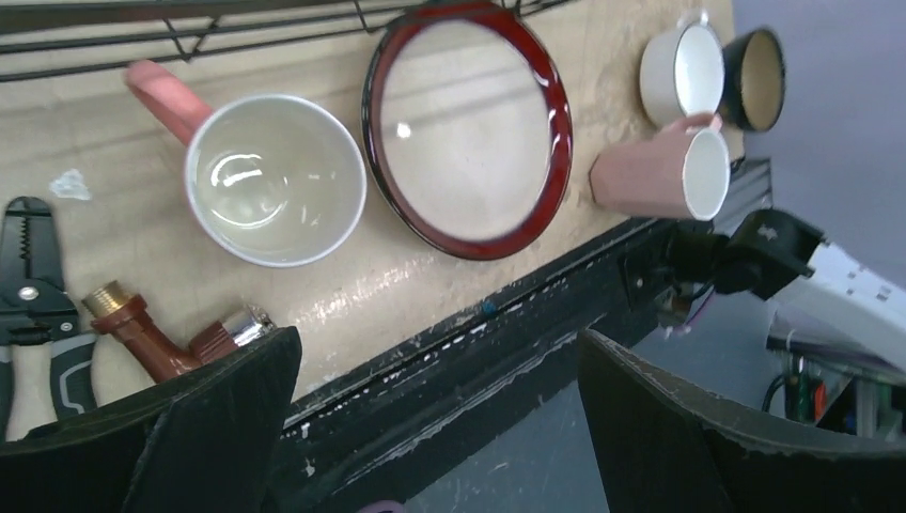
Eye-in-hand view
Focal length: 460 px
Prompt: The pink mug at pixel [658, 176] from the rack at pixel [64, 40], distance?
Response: Just about 43.0cm.

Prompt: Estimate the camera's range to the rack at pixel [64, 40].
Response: That's 24.2cm.

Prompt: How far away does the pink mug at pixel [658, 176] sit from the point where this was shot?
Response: The camera is 41.7cm from the pink mug at pixel [658, 176].

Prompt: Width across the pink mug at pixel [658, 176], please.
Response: Roughly 8.1cm.

